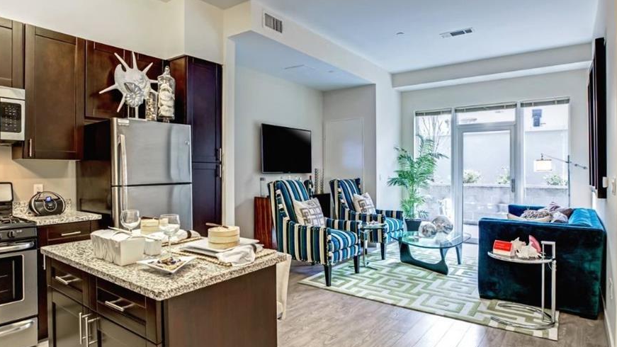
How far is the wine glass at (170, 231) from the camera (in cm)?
195.1
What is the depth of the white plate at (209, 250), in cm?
187.5
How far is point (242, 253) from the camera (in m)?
1.67
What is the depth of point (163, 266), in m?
1.54
